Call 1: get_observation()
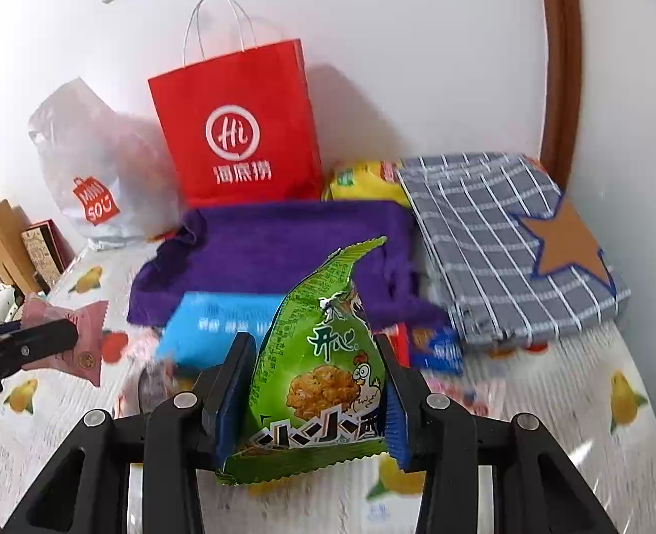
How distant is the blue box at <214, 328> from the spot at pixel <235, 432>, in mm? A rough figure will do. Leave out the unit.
196

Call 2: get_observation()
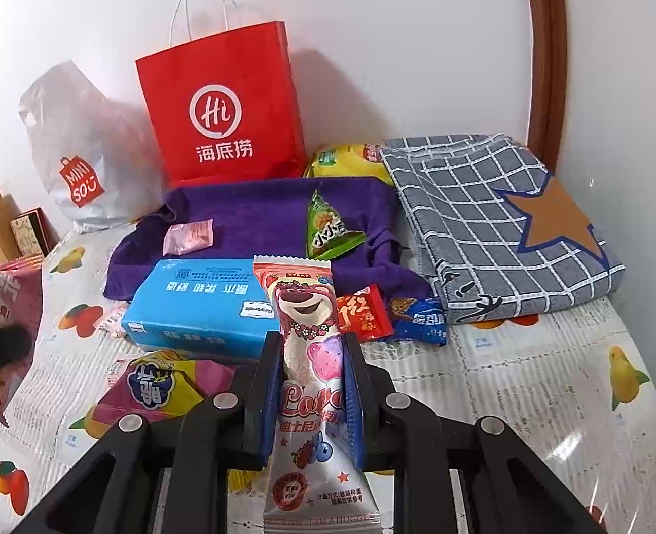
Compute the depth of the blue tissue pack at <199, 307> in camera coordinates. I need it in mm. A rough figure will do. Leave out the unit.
232

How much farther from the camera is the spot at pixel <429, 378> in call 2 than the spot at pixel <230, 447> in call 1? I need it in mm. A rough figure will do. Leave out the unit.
160

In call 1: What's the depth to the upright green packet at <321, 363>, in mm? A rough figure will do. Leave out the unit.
87

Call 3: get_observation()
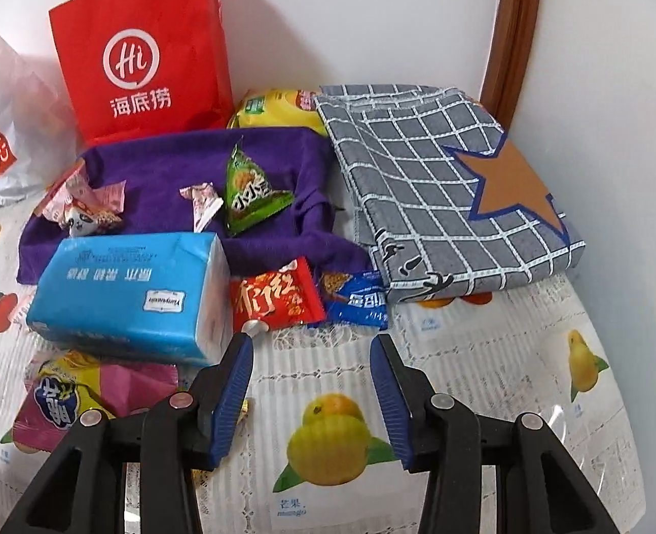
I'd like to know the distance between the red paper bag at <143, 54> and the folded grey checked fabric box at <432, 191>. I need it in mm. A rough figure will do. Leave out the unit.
382

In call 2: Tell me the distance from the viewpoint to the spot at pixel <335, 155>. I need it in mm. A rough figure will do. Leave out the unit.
477

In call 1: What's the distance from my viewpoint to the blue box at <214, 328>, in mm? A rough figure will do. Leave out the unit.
262

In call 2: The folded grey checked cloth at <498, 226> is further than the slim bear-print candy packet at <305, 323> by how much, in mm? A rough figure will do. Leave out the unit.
230

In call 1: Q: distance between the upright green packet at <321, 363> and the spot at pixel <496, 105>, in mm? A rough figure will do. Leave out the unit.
595

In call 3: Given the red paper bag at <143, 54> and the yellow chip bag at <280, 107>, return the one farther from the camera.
yellow chip bag

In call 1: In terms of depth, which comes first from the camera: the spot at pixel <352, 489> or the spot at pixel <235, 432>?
spot at pixel <235, 432>

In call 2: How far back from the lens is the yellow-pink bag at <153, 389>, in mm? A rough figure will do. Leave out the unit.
173

